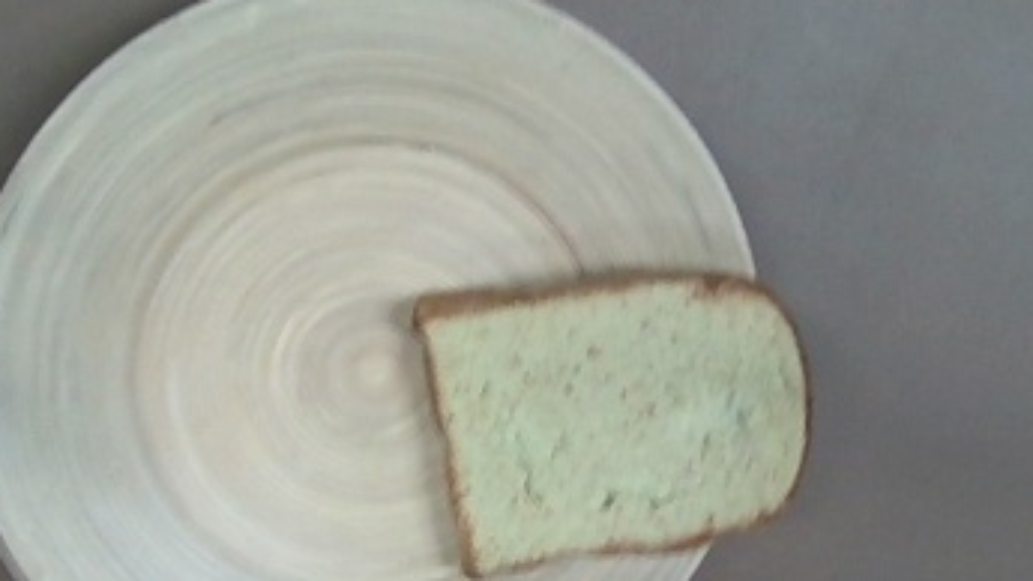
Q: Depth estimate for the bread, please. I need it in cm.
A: 44.8 cm
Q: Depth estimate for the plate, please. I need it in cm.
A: 46.2 cm
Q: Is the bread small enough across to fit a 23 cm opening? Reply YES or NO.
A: YES
